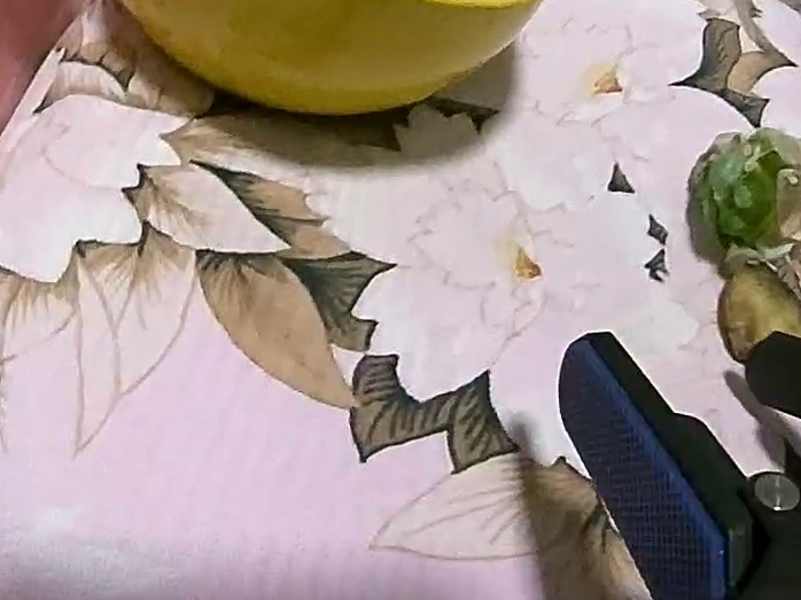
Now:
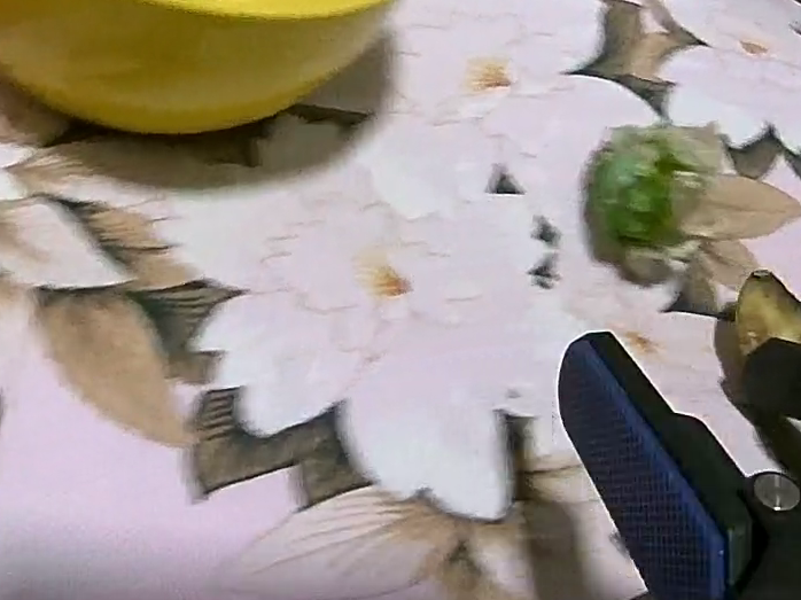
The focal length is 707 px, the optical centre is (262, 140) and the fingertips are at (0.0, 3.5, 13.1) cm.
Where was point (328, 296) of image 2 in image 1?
[470, 275]
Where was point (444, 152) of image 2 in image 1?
[566, 149]
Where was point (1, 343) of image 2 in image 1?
[165, 302]
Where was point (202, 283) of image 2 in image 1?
[357, 256]
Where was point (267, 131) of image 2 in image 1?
[407, 119]
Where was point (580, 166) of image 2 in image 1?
[688, 168]
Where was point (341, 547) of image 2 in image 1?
[491, 509]
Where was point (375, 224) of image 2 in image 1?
[508, 212]
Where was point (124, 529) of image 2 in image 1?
[286, 490]
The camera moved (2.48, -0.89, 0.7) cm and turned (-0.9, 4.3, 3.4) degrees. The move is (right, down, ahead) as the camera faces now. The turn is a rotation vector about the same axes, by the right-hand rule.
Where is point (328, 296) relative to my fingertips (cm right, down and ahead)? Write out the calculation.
Match in image 1: (470, 275)
Lens distortion: too large to triangulate
Depth ≈ 16.2 cm
Right of the camera ≈ 1.6 cm
Down from the camera ≈ 3.7 cm
Offset = (right, down, depth) − fingertips = (1.6, 3.7, 16.2) − (0.0, 3.5, 13.1) = (1.6, 0.2, 3.1) cm
Between the fingers? no
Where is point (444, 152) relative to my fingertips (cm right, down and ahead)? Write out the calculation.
Match in image 1: (566, 149)
Lens distortion: too large to triangulate
Depth ≈ 20.4 cm
Right of the camera ≈ 5.4 cm
Down from the camera ≈ 0.3 cm
Offset = (right, down, depth) − fingertips = (5.4, 0.3, 20.4) − (0.0, 3.5, 13.1) = (5.4, -3.2, 7.3) cm
Between the fingers? no
